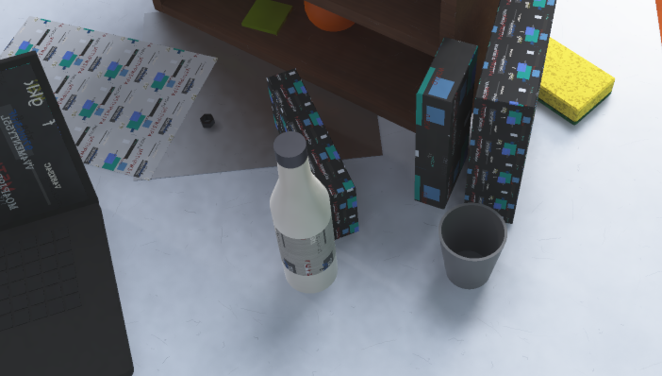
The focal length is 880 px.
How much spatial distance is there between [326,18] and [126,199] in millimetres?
340

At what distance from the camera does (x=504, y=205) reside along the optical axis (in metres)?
0.983

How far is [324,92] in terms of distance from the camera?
1.138 meters

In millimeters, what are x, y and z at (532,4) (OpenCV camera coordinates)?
(209, -190, 917)

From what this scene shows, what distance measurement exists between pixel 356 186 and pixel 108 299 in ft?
1.027

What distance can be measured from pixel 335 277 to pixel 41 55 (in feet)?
1.780

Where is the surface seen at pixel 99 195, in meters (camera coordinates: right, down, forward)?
(-0.281, 0.009, 1.070)

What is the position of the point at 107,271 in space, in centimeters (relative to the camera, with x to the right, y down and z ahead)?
(-25.1, 9.4, 99.4)

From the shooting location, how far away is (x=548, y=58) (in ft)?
3.638

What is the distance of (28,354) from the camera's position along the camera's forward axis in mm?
942

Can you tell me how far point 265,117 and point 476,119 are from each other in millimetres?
334

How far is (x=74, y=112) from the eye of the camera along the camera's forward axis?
1146mm

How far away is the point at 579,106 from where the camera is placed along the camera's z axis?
3.484 ft

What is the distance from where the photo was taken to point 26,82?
36.58 inches

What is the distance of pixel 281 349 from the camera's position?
940mm

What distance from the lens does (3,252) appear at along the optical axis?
1017mm

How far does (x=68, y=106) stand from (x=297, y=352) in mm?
471
